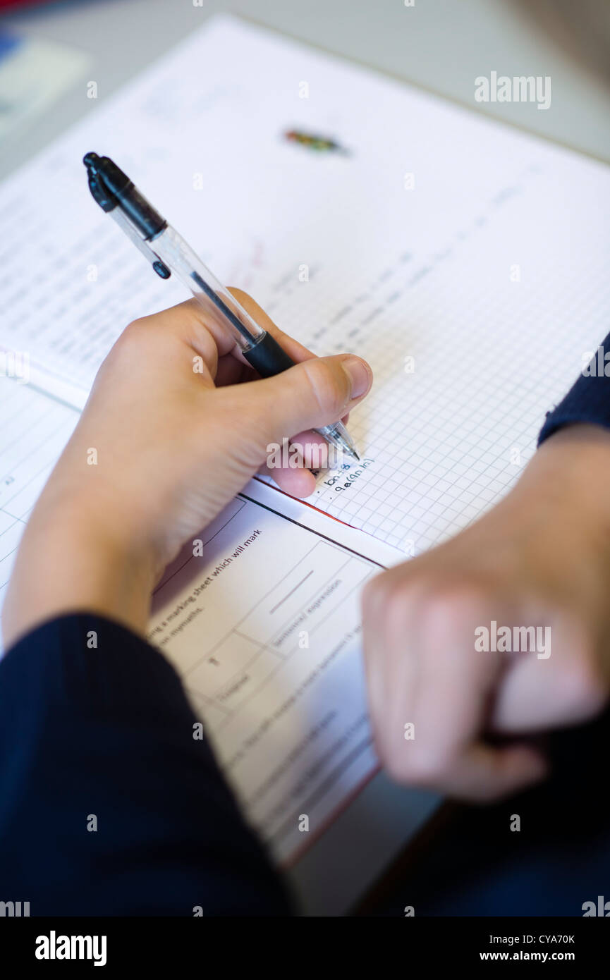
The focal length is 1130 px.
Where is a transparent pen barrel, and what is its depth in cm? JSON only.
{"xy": [206, 288], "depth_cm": 36.0}
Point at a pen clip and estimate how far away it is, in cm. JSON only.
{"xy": [139, 242], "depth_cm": 35.5}
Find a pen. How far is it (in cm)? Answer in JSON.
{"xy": [191, 276], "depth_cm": 35.8}
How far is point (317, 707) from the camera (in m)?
0.318
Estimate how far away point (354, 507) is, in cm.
36.3
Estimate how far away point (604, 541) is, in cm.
30.8
